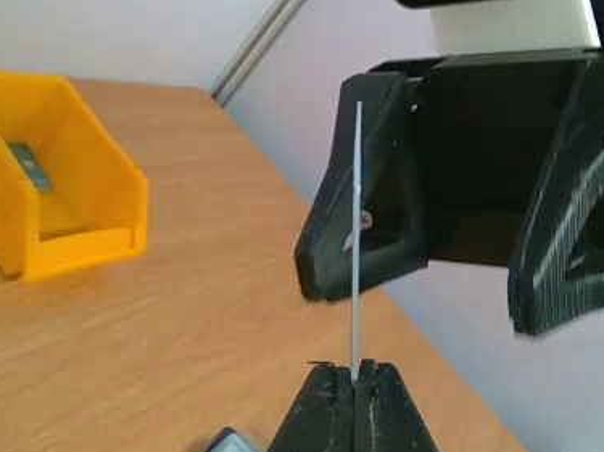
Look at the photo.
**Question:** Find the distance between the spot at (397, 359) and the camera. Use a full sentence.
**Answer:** Seen from the camera, the spot at (397, 359) lies at a depth of 76.6 cm.

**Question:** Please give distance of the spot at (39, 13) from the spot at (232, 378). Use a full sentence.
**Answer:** The segment joining the spot at (39, 13) and the spot at (232, 378) has a length of 41.6 cm.

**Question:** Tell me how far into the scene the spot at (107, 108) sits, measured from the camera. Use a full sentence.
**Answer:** The distance between the lens and the spot at (107, 108) is 75.2 cm.

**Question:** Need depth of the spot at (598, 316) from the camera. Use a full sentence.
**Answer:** Measured from the camera, the spot at (598, 316) is 78.5 cm away.

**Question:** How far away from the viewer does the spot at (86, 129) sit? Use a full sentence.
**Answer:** The spot at (86, 129) appears at a camera distance of 57.2 cm.

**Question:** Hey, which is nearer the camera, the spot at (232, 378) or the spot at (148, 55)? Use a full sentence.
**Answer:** Of the spot at (232, 378) and the spot at (148, 55), the lower depth value goes to the spot at (232, 378).

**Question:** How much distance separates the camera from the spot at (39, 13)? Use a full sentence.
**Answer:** The scene depth at the spot at (39, 13) is 64.7 cm.

